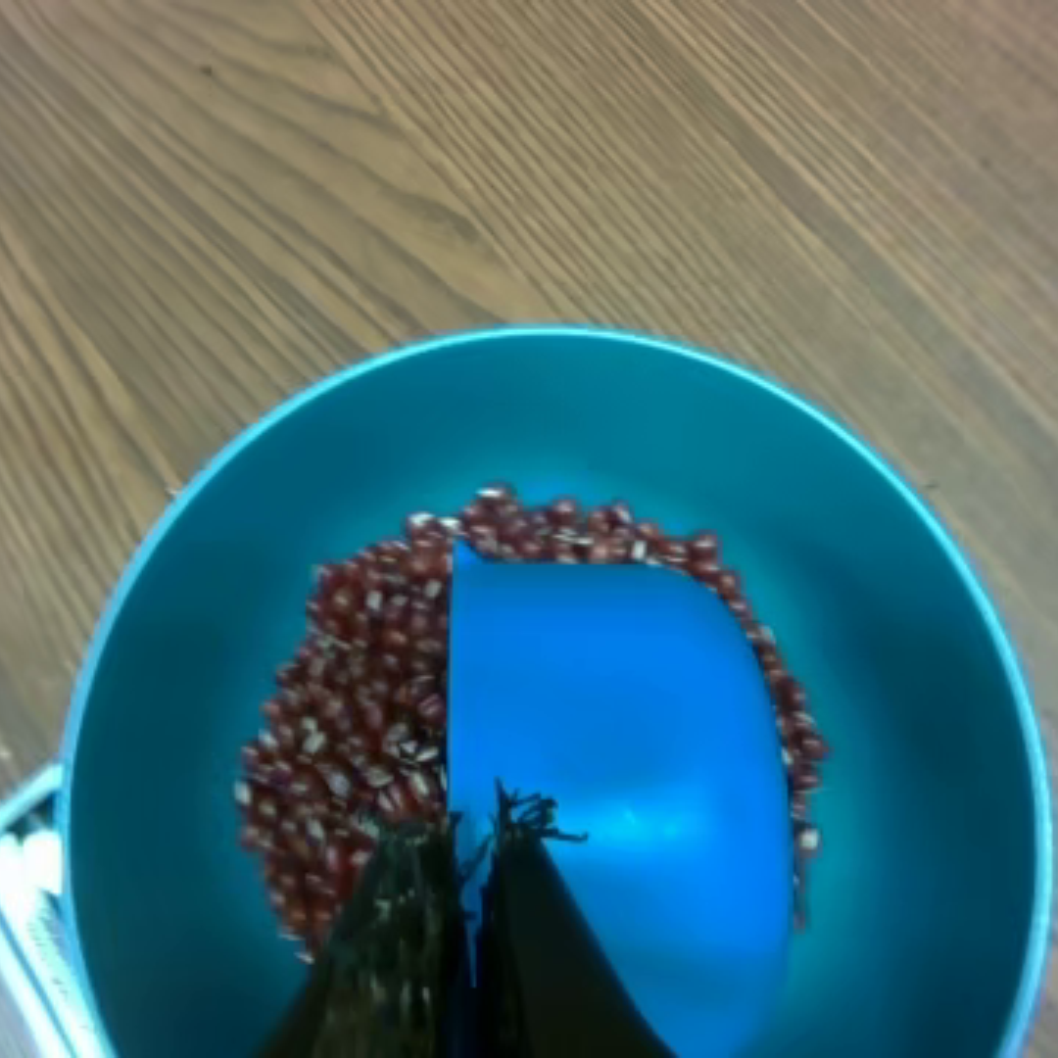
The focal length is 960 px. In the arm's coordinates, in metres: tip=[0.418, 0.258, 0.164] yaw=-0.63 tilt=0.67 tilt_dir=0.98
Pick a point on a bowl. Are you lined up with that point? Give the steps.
Bowl: at (556, 409)
Going straight down, the gripper lands at: (507, 799)
Offset right in the image ≈ 0.012 m
Offset up in the image ≈ 0.082 m
Image right, in the arm's axes = (cos(yaw), sin(yaw)) = (cos(-0.63), sin(-0.63)) = (0.808, -0.589)
Image up, in the arm's axes = (-sin(yaw), cos(yaw)) = (0.589, 0.808)
Move = offset right × image right + offset up × image up = 0.012 × (0.808, -0.589) + 0.082 × (0.589, 0.808) = (0.058, 0.059) m
Goal = tip + move = (0.418, 0.258) + (0.058, 0.059) = (0.476, 0.317) m
Distance to move = √(0.058² + 0.059²) = 0.083 m
Lined up (within 0.02 m)? 0.083 ≥ 0.02, so no
